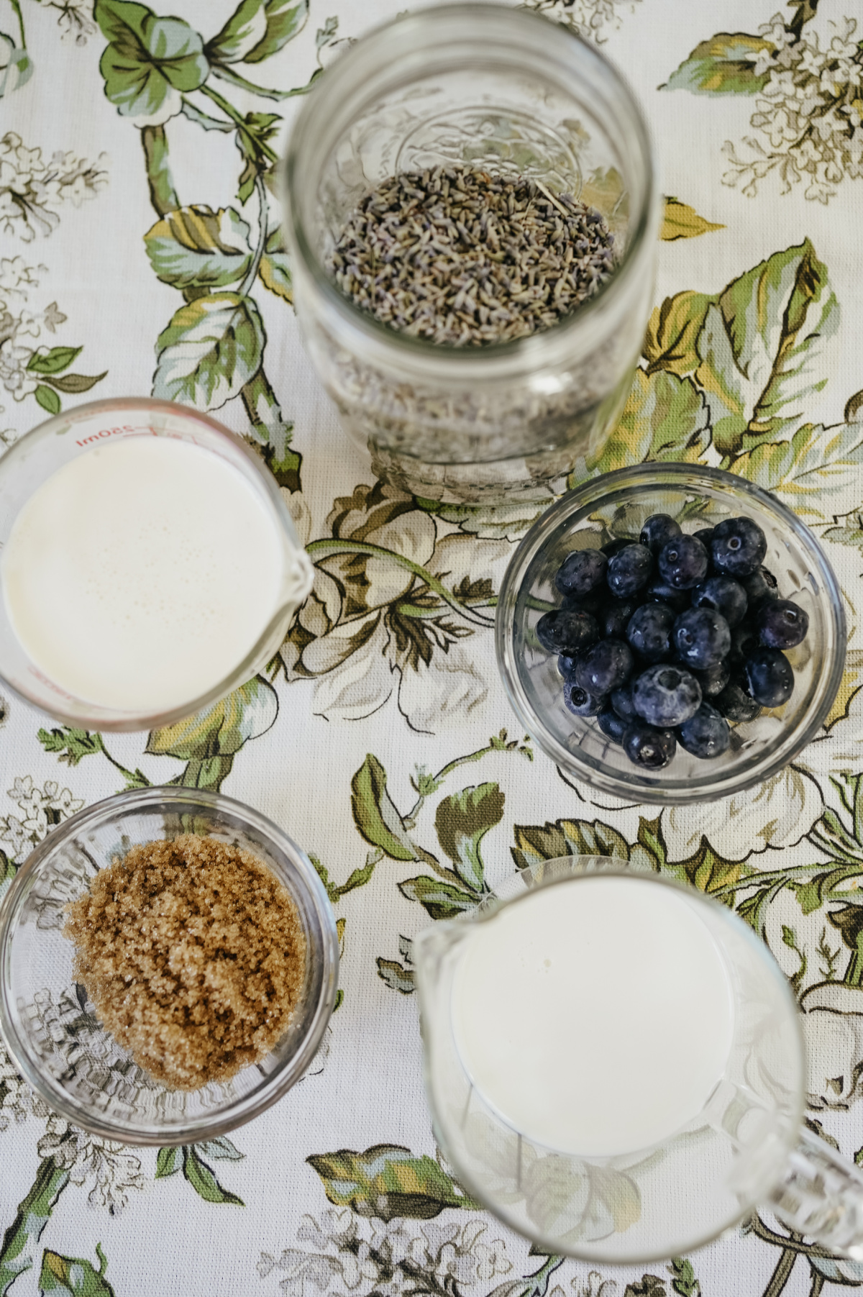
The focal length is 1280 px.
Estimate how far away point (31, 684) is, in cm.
37.6
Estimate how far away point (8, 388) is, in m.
0.418
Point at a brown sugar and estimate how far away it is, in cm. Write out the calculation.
Location: (190, 956)
Endpoints: (142, 844), (237, 1070)
Size in the image = sqrt((237 - 142)^2 + (1070 - 844)^2) = 245 px
Physical size: about 7.3 cm
Distance from the camera = focal length * physical size / size in the image = 1280 * 7.3 / 245 = 38.1 cm
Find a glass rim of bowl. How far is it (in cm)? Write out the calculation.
Location: (640, 781)
Endpoints: (620, 470), (705, 799)
Size in the image = sqrt((705 - 620)^2 + (799 - 470)^2) = 340 px
Physical size: about 10.2 cm
Distance from the camera = focal length * physical size / size in the image = 1280 * 10.2 / 340 = 38.4 cm
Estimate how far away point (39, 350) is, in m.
0.418
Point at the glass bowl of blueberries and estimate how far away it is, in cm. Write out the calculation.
Location: (670, 634)
Endpoints: (499, 598), (841, 671)
Size in the image = sqrt((841 - 499)^2 + (671 - 598)^2) = 350 px
Physical size: about 10.3 cm
Distance from the camera = focal length * physical size / size in the image = 1280 * 10.3 / 350 = 37.7 cm
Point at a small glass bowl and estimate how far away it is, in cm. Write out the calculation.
Location: (692, 513)
Endpoints: (513, 555), (830, 708)
Size in the image = sqrt((830 - 513)^2 + (708 - 555)^2) = 352 px
Physical size: about 10.7 cm
Distance from the camera = focal length * physical size / size in the image = 1280 * 10.7 / 352 = 38.9 cm
